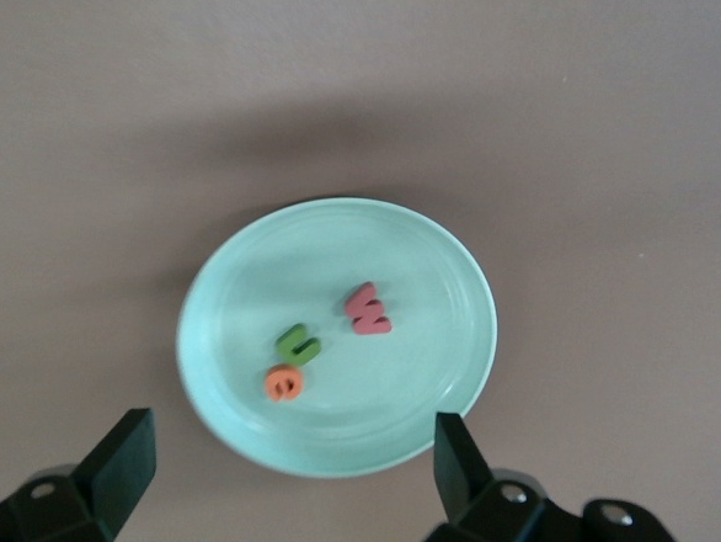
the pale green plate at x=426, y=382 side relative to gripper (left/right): Right
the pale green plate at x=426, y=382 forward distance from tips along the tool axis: 0.155 metres
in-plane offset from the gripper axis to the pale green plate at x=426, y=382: Right: 0.078 metres, down: 0.050 metres
